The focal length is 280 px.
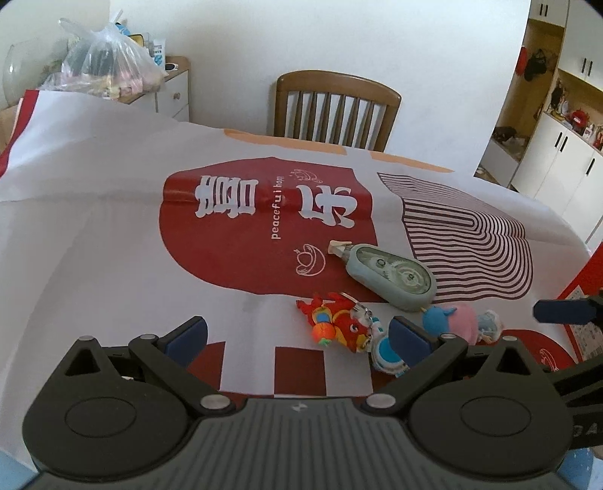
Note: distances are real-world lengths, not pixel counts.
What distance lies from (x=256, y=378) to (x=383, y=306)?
0.110 meters

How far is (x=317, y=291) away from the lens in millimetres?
211

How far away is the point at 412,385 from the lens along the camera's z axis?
0.063 meters

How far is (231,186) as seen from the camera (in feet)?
0.875

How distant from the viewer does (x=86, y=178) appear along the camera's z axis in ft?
0.895

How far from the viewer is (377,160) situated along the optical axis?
1.294 feet

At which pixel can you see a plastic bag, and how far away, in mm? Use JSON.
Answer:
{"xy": [109, 64], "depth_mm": 410}

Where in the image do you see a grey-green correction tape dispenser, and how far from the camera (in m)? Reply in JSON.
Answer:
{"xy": [392, 277], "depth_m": 0.217}

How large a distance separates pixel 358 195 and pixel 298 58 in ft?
2.597

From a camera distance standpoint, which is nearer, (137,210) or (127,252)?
(127,252)

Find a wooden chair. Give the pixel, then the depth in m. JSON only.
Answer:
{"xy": [335, 109], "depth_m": 0.935}

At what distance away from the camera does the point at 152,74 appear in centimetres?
49.8

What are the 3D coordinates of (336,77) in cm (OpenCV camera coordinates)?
(12.6, -58.6, 82.0)

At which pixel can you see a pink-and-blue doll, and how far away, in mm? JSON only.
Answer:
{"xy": [458, 320], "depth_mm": 177}

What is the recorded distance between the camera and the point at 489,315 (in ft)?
0.610

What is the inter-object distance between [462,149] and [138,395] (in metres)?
1.337

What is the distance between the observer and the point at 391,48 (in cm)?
76.2

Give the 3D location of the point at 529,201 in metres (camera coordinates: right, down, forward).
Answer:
(0.461, -0.099, 0.418)

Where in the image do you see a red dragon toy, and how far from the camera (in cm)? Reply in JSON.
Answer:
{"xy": [335, 324], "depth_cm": 17.3}

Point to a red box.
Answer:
(589, 275)

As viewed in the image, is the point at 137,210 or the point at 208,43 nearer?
the point at 137,210

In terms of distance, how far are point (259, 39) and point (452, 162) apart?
3.117 ft

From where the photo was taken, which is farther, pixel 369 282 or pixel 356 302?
pixel 369 282
